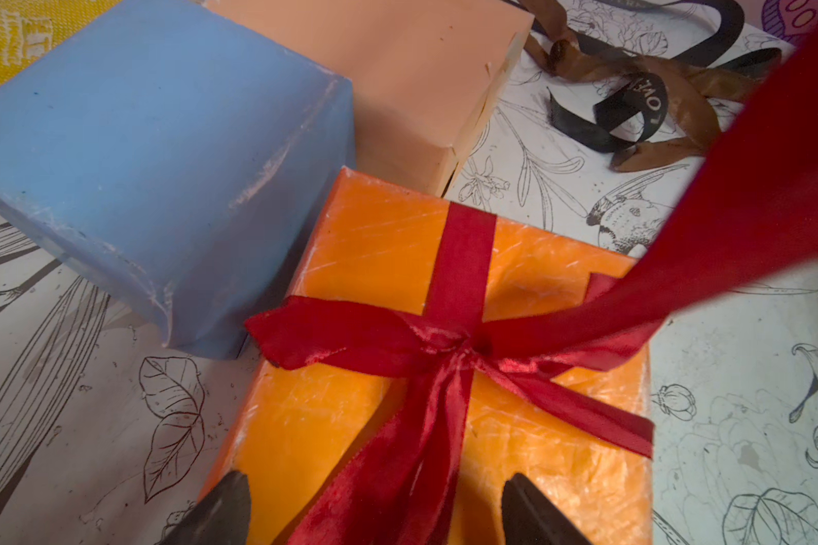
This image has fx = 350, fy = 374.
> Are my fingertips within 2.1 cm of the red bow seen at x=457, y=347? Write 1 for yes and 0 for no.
0
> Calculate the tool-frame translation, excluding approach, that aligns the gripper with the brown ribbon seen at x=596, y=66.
17.9 cm right, then 11.8 cm up
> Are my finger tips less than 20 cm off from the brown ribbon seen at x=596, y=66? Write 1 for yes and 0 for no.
0
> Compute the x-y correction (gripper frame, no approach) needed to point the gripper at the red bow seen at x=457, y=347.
2.4 cm right, then 2.8 cm up
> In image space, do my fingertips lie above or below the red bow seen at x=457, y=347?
below
